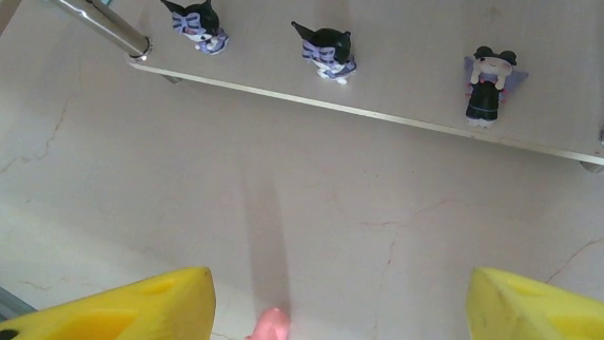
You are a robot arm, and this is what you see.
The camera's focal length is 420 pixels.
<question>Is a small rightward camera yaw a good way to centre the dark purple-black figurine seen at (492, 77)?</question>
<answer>yes</answer>
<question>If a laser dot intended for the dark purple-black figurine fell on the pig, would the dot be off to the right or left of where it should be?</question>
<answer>left</answer>
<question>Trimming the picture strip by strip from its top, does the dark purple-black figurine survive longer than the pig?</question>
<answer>no</answer>
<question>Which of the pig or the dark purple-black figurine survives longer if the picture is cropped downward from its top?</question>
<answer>the pig</answer>
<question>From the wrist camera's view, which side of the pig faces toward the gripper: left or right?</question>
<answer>right</answer>
